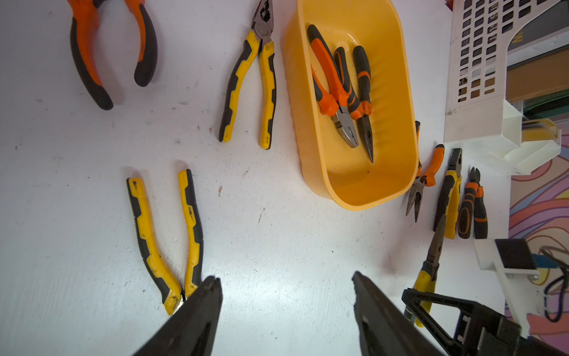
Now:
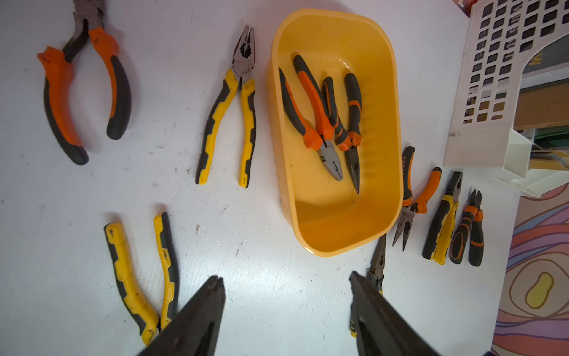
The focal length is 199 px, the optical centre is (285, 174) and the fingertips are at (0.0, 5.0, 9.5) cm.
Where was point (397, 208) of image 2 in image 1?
[414, 170]
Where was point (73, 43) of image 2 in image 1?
out of view
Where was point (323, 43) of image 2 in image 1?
[333, 16]
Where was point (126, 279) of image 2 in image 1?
[148, 238]
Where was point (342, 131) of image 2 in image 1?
[354, 99]
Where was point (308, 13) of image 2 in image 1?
out of view
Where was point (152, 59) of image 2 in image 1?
[175, 17]
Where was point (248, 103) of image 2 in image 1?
[269, 64]
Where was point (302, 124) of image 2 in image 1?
[319, 89]
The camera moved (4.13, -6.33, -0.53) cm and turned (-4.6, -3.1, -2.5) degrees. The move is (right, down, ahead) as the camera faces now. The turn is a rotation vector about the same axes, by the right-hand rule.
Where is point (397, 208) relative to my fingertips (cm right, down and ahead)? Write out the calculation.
Same point in image 1: (414, 170)
Lens distortion: small
With the camera's turn undone = (414, 170) rotated by (4.6, 3.1, 2.5) degrees = (431, 160)
Shift in y = 160 - 208 = -48 px
Pixels from centre = 160 - 174 = -14 px
Depth = (focal length * move down - pixels from centre * move ahead) / shift = (199 * (-6.33) - (-14) * (-0.53)) / (-48) = (-1259.67 - 7.42) / (-48) = -1267.09 / (-48) = 26.4 cm
Right of the camera ~ 14.8 cm
Down from the camera ~ 4.1 cm
Offset = (right, down, depth) - fingertips = (14.8, 4.1, 26.4) - (0.0, 5.0, 9.5) = (14.8, -0.9, 16.9) cm
Between the fingers? no
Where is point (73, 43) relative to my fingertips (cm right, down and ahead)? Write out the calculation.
Same point in image 1: out of view, so can't triangulate
Estimated depth ~ 17.3 cm
Right of the camera ~ -18.5 cm
Down from the camera ~ -10.7 cm
Offset = (right, down, depth) - fingertips = (-18.5, -10.7, 17.3) - (0.0, 5.0, 9.5) = (-18.5, -15.7, 7.8) cm
Between the fingers? no
